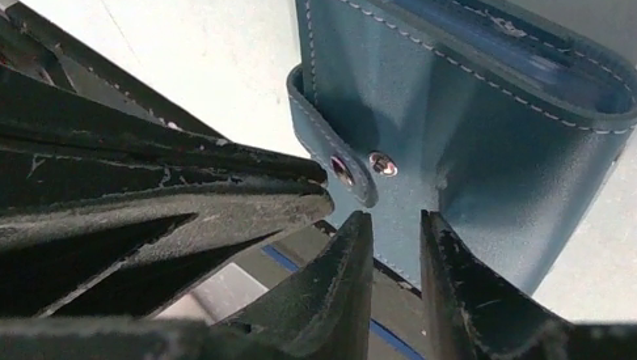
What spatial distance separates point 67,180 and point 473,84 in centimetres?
8.0

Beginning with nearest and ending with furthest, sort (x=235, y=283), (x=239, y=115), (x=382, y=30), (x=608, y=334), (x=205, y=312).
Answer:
1. (x=608, y=334)
2. (x=382, y=30)
3. (x=239, y=115)
4. (x=235, y=283)
5. (x=205, y=312)

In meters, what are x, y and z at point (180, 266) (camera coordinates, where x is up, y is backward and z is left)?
(-0.022, -0.151, 0.035)

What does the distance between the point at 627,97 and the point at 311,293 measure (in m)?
0.066

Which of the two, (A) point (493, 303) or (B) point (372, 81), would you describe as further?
(B) point (372, 81)

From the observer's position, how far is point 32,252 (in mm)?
129

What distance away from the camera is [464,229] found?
139mm

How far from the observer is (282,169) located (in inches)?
5.63

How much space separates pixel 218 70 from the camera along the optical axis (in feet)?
0.717

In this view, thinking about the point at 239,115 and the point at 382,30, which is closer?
the point at 382,30

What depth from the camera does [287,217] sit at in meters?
0.149

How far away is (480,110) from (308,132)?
61mm

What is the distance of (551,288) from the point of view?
0.164 m

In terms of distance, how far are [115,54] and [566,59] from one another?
232 millimetres

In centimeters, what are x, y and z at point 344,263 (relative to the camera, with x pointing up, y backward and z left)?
(-1.5, -10.4, -0.5)

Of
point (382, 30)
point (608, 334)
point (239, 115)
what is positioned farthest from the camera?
point (239, 115)

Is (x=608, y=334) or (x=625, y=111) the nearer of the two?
(x=608, y=334)

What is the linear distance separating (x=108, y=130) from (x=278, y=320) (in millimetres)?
66

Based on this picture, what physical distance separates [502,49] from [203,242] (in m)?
0.086

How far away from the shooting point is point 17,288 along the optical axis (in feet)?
0.432

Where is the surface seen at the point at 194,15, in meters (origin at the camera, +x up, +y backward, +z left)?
(0.058, -0.201, 0.042)

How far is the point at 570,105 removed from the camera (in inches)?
3.82

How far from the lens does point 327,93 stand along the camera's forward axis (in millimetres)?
147
